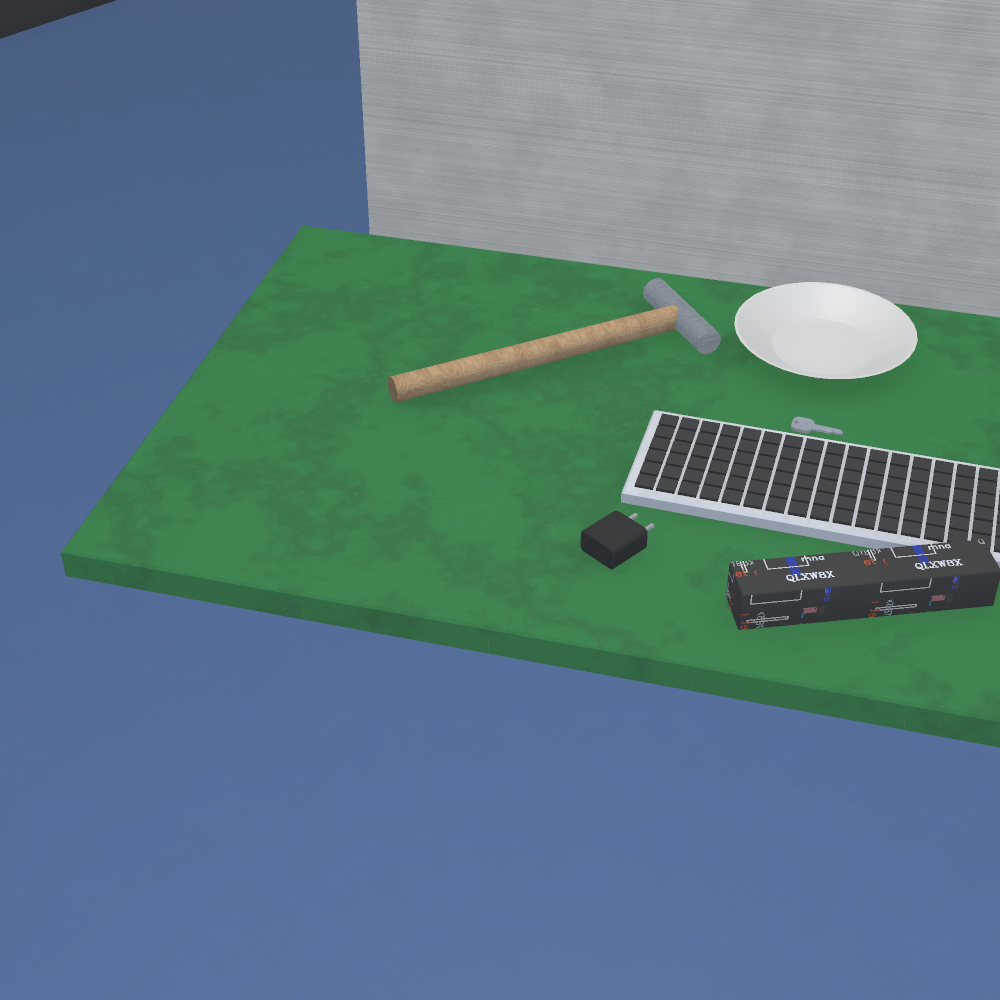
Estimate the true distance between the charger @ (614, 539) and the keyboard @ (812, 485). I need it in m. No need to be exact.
0.2
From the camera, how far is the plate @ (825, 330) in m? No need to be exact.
1.6
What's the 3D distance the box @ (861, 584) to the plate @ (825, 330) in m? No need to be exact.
0.4
